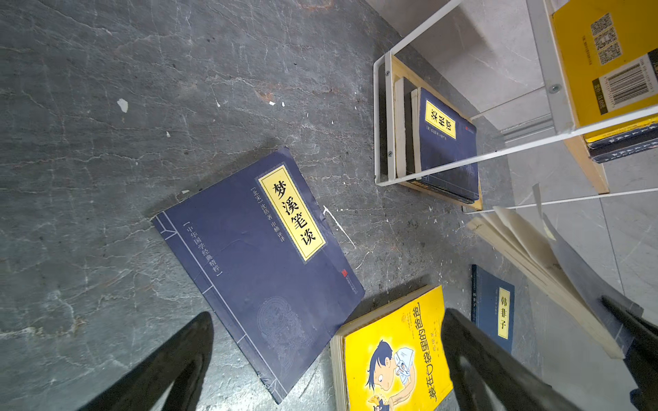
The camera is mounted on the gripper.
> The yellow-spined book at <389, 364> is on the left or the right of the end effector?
Right.
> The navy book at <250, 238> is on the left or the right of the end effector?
Left.
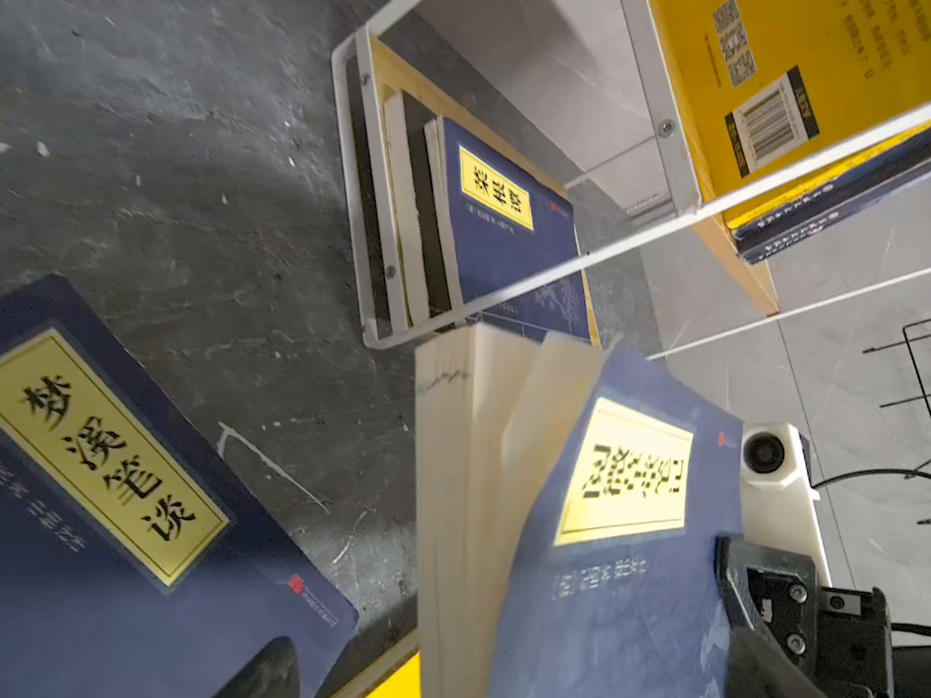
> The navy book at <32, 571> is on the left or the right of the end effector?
Left.
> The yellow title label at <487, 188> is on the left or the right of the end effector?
Left.
